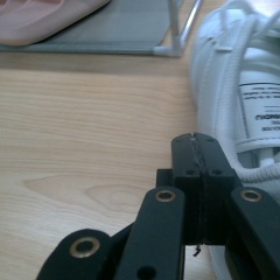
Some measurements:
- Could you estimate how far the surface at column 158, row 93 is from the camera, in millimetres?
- Approximately 270 millimetres.
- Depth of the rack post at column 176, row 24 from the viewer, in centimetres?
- The camera is 28.3 centimetres from the rack post at column 176, row 24.
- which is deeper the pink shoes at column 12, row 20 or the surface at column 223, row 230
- The pink shoes at column 12, row 20 is farther.
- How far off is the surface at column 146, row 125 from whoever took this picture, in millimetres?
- It's 242 millimetres away.
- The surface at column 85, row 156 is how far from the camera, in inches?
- The surface at column 85, row 156 sits about 9.1 inches away.
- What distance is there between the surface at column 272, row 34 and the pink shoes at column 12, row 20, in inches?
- I get 14.2 inches.
